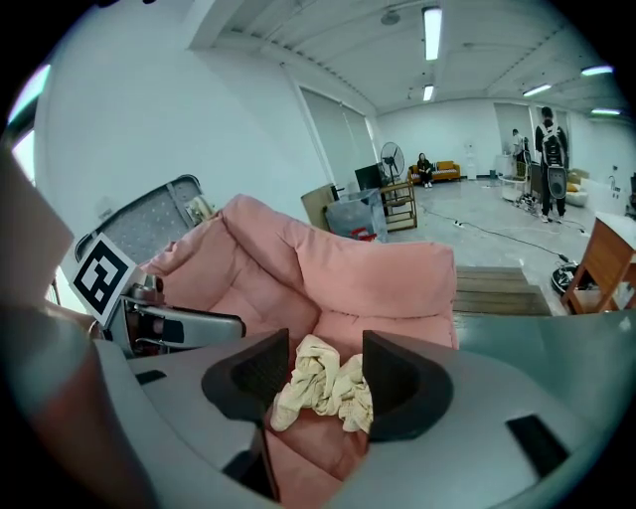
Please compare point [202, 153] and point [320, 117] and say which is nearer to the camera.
point [202, 153]
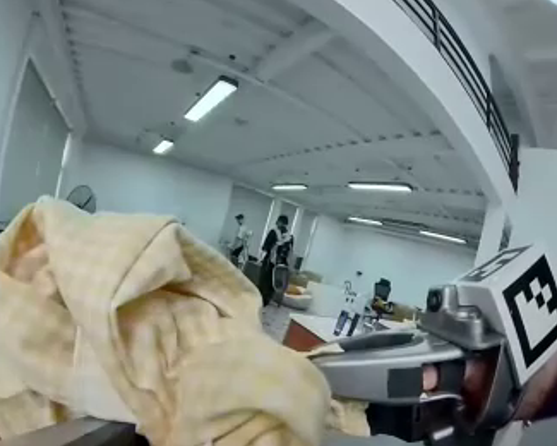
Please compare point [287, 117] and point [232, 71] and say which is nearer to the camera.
point [232, 71]
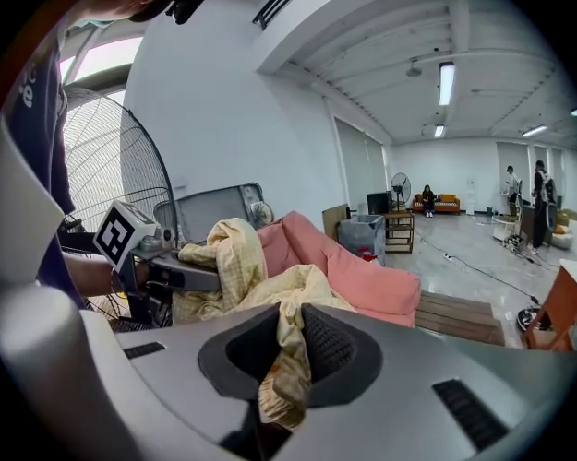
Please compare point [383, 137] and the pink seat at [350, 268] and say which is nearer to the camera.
pink seat at [350, 268]
